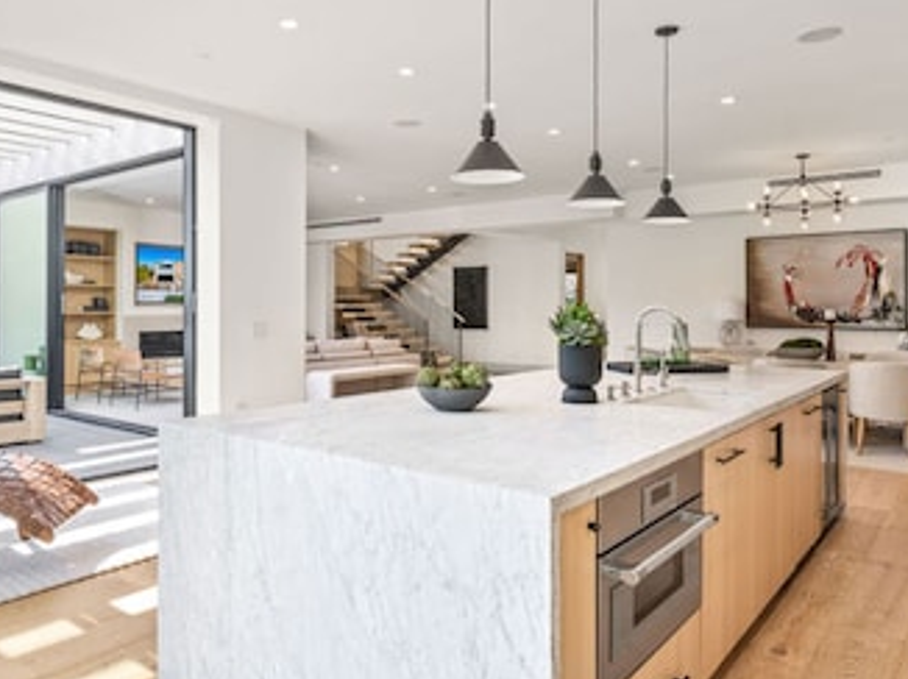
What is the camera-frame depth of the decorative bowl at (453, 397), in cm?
244.5
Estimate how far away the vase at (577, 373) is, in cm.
266.2
